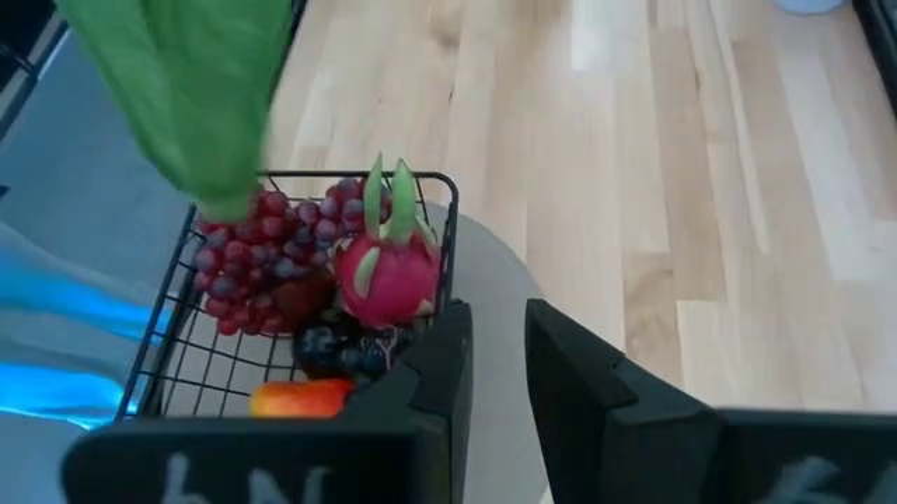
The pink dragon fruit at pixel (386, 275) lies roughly 24.6 cm from the fingertips.
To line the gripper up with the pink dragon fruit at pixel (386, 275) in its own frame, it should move 5.7 cm to the left and 8.5 cm down.
